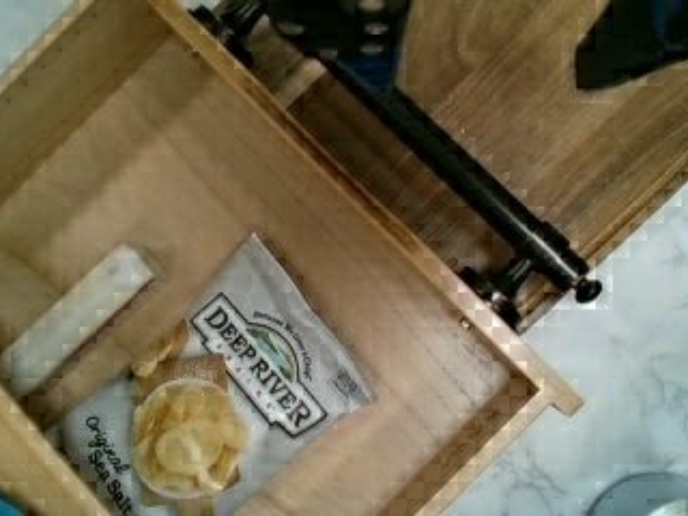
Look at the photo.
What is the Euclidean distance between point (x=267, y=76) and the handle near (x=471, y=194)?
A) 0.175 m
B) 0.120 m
A
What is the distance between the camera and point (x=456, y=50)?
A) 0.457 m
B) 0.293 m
A
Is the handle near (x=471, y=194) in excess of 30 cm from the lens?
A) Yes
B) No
A
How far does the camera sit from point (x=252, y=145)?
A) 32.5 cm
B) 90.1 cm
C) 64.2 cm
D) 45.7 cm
D
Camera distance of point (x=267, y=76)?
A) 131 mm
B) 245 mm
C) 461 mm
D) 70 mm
C
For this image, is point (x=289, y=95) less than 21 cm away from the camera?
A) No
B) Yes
A
